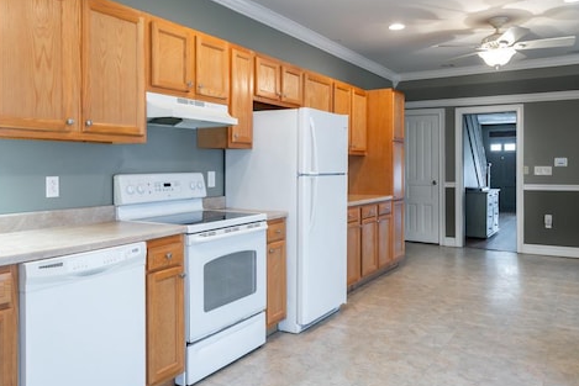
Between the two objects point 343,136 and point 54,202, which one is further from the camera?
point 343,136

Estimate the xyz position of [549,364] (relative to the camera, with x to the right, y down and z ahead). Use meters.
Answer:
(1.63, 1.07, 2.96)

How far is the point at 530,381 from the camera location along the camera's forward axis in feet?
8.94

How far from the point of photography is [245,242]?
2.99m

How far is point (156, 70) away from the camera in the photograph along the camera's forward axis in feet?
8.91

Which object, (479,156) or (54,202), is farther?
(479,156)

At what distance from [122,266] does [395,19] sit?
3.48m

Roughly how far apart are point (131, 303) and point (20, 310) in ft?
1.71

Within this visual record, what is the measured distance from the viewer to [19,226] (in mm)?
2369

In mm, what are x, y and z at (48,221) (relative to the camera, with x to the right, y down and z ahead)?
(-1292, 150, 2509)

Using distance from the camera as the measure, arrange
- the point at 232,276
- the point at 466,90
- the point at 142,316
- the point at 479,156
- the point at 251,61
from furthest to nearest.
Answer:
the point at 479,156, the point at 466,90, the point at 251,61, the point at 232,276, the point at 142,316

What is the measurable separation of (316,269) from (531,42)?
2.81 meters

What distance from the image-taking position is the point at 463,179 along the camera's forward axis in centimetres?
707

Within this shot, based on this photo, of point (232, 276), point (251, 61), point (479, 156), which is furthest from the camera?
point (479, 156)

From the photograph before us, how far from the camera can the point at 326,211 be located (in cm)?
369

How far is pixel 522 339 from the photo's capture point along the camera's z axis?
11.1ft

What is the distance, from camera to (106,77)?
2.44 m

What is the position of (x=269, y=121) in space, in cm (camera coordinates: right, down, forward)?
(-15, -55, 351)

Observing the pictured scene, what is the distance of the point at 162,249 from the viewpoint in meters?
2.44

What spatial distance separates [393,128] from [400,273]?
1.66 metres

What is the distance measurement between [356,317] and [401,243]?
6.76 ft

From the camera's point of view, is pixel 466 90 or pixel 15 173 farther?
pixel 466 90

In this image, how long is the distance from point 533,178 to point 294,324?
15.3 feet
